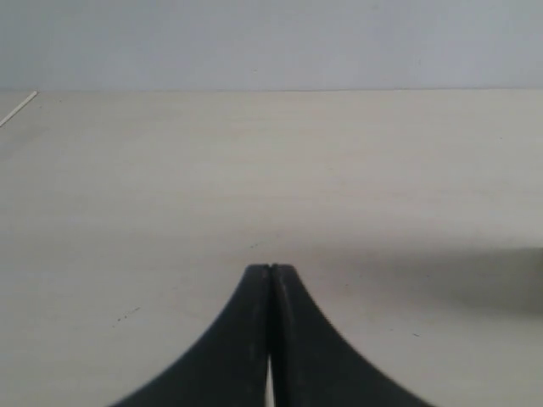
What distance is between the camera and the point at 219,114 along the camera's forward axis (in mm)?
596

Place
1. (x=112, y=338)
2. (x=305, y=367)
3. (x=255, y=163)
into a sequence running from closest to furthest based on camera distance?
(x=305, y=367), (x=112, y=338), (x=255, y=163)

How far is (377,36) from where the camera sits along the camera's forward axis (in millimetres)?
613

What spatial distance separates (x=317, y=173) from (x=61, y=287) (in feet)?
0.903

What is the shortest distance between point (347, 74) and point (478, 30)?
0.192m

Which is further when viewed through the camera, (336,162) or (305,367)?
(336,162)

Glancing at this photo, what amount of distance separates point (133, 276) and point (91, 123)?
0.309 metres

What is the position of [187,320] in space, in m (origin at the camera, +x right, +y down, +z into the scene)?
(-0.061, 0.102, 0.314)

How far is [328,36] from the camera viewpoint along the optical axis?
611 millimetres

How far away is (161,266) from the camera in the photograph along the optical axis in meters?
0.359

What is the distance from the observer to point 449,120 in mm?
573

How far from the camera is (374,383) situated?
0.065 metres

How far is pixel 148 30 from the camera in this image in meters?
0.603

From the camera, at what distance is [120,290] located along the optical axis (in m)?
0.339

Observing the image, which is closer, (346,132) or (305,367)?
(305,367)

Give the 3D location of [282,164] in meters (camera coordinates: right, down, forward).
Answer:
(0.015, -0.024, 0.488)

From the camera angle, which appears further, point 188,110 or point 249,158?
point 188,110

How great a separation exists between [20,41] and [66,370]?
51.9cm

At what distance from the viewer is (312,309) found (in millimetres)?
90

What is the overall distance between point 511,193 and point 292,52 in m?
0.353

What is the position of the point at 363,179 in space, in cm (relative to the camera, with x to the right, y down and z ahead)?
(10.3, -0.6, 46.1)

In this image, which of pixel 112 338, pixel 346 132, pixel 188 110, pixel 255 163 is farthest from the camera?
pixel 188 110

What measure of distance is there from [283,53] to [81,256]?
1.340 feet
